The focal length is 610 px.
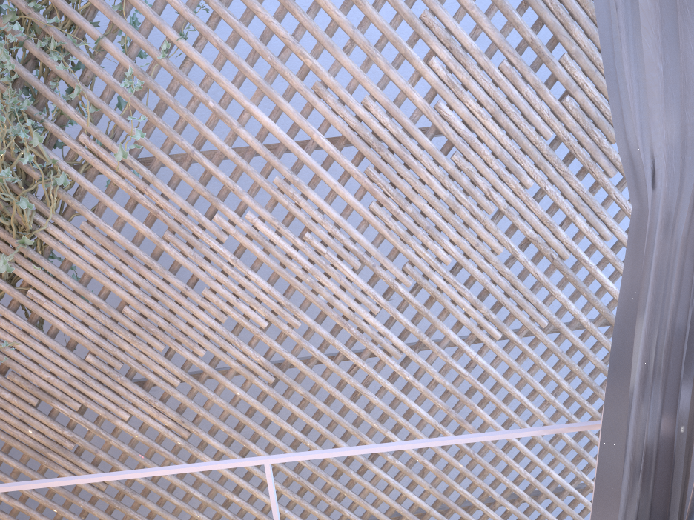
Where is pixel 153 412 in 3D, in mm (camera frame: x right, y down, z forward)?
(-780, 576, 2410)

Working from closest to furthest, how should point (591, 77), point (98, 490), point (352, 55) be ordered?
point (98, 490)
point (591, 77)
point (352, 55)

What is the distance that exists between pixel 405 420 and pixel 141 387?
1.11 meters

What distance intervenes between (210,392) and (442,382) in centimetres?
95

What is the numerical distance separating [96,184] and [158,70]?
1462 mm

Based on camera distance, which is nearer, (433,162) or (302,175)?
(433,162)

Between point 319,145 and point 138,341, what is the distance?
0.97 meters

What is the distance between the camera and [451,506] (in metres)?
2.59

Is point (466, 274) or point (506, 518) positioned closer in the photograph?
point (506, 518)

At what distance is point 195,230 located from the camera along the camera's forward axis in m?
2.42

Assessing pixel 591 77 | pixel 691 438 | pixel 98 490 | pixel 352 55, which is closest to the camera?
pixel 691 438

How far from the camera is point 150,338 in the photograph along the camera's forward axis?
2410 mm

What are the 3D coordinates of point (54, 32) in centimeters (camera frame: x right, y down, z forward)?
(-93, -67, 236)

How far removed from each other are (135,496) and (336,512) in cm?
176

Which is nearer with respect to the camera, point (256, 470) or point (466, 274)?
point (256, 470)

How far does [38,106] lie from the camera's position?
7.91 feet

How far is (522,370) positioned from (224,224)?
132 centimetres

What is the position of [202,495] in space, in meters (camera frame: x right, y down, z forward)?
(-0.62, 0.95, 2.45)

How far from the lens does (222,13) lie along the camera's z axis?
95.6 inches

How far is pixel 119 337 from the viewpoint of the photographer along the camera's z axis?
7.87 ft

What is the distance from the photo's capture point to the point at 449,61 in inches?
99.5

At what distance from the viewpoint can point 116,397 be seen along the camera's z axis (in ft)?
7.86

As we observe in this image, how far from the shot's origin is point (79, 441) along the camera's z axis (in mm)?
2376
